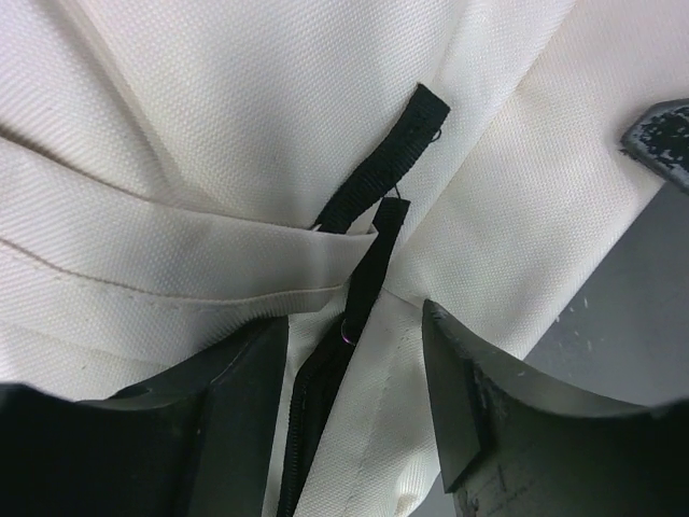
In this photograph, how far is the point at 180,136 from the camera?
0.333ft

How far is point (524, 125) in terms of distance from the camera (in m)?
0.140

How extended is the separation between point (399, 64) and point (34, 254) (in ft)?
0.336

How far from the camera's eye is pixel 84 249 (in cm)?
9.8

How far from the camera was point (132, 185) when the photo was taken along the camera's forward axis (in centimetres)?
9.9

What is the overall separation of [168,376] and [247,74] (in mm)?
70

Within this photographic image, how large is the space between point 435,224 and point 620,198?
2.37 inches

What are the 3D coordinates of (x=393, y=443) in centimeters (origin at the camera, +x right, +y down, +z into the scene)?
(1.6, 6.6, 15.0)

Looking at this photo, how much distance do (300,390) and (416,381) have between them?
1.62 inches

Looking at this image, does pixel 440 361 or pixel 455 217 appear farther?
pixel 455 217

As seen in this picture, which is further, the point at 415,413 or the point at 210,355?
the point at 415,413

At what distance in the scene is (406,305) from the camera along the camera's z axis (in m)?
0.153

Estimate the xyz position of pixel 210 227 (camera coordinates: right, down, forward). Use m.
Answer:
(-0.036, -0.008, 0.108)

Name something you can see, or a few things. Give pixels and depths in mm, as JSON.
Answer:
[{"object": "black zipper", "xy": [311, 415], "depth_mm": 151}, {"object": "black loop tag", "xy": [383, 156], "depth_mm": 125}]

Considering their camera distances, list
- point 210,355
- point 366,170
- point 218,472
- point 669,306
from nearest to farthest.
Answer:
point 218,472 < point 210,355 < point 366,170 < point 669,306

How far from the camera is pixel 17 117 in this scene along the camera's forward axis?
0.089m

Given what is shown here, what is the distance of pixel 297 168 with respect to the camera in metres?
0.116

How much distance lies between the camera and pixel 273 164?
112mm
